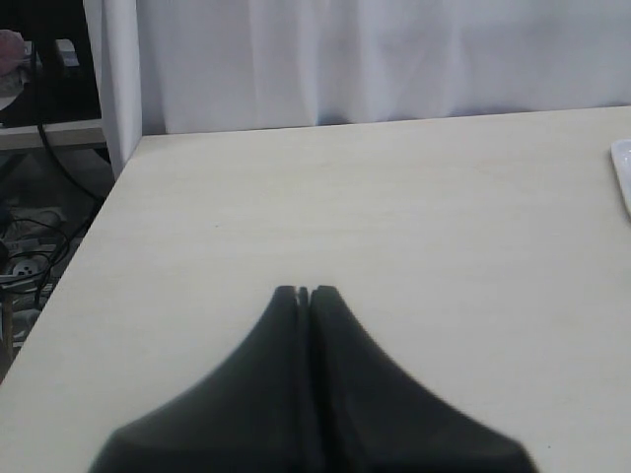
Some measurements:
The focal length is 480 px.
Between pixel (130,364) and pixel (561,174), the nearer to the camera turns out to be pixel (130,364).
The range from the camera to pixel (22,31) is 767 mm.
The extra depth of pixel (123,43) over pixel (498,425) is 286 mm.
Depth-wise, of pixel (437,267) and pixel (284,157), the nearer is pixel (437,267).
